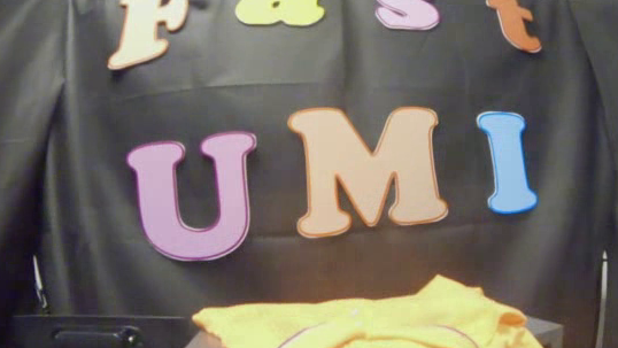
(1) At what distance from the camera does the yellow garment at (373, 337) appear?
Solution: around 29.1 cm
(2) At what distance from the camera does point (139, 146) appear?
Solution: around 79.8 cm
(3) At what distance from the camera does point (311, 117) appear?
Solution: around 78.5 cm
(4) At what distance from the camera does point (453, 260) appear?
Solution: around 76.7 cm
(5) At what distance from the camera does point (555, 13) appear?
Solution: around 94.8 cm
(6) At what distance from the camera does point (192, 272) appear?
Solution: around 76.4 cm
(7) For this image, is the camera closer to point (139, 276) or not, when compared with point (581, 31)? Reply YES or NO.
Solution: YES
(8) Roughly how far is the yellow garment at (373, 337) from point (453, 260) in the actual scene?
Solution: around 54.6 cm
